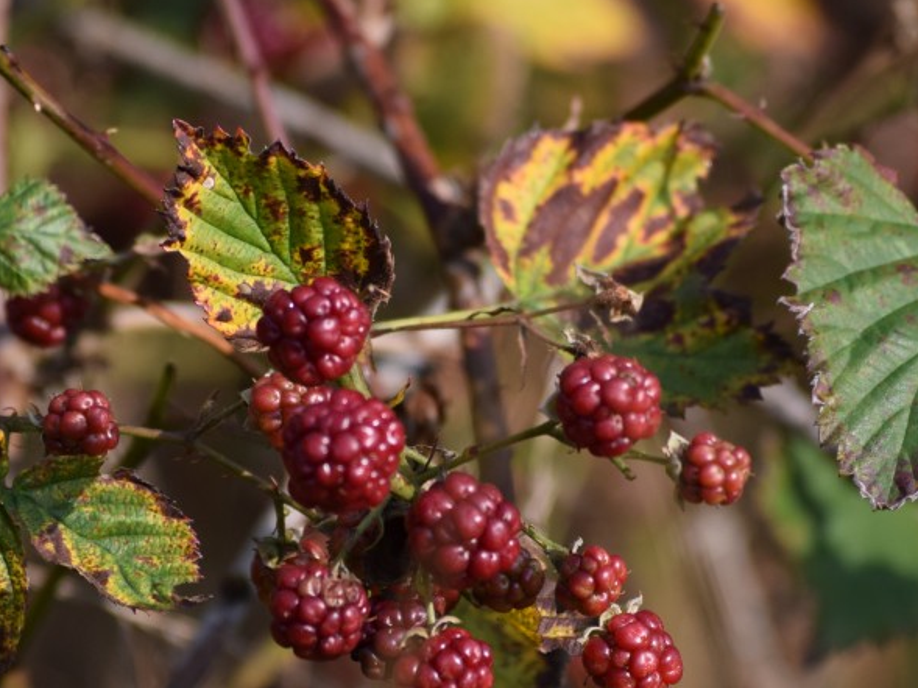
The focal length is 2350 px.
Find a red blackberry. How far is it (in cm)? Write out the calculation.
Position in the image: (342, 453)
Endpoints: (295, 498), (385, 409)
Size in the image = √((385 - 295)² + (498 - 409)²) = 127 px
Actual size ≈ 1.3 cm
Depth = focal length · actual size / size in the image = 2350 · 1.3 / 127 = 24.1 cm
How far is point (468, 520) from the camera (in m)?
0.253
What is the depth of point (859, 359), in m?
0.281
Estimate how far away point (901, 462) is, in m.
0.277
